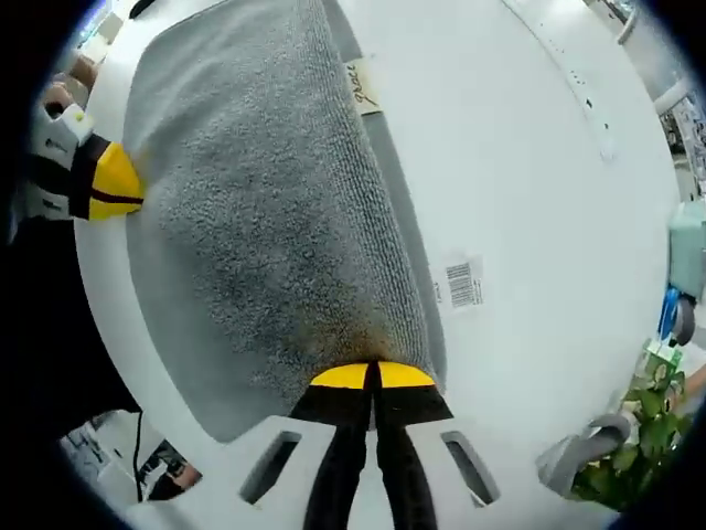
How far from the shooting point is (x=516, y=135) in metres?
0.111

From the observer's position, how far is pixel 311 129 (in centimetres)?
9.8

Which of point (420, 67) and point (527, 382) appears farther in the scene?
point (527, 382)

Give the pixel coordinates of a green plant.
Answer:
(651,409)

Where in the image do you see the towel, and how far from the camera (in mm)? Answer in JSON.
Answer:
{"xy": [266, 200], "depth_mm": 103}

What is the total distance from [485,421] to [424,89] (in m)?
0.237

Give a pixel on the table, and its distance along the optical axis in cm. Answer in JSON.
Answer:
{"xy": [531, 165], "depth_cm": 11.3}

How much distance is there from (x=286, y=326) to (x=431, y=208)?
9.5 cm

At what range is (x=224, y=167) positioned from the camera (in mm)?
100

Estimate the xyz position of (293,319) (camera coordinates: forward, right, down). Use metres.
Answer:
(0.109, -0.035, 0.031)

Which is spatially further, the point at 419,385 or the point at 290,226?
the point at 290,226

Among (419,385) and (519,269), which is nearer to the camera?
(419,385)

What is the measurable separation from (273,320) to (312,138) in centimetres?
9.2

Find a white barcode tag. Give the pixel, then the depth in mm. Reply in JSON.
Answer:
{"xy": [462, 283], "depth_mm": 120}

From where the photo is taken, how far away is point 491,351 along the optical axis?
0.125m

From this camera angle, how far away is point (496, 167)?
113 mm

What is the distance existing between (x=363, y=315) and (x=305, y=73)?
0.422 ft

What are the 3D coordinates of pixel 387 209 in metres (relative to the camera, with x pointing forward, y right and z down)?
(0.101, 0.010, -0.021)

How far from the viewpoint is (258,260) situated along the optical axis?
0.348 ft

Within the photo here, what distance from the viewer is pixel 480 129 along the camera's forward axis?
0.363ft

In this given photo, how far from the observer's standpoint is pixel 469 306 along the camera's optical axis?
0.121 m

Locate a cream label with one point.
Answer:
[364,87]
